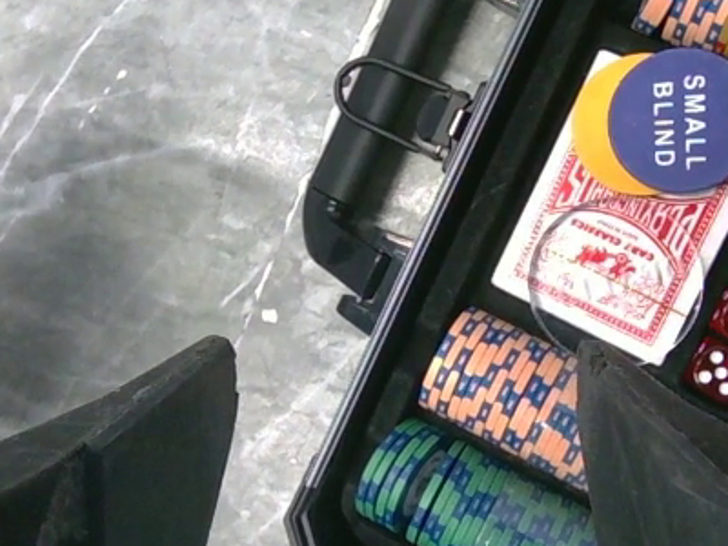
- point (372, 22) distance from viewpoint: 32.1 centimetres.
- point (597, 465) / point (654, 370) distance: 15.1 centimetres.
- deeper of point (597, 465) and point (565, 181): Point (565, 181).
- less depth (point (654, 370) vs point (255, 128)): Point (654, 370).
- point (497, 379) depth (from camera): 25.9 centimetres.
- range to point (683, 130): 24.9 centimetres.
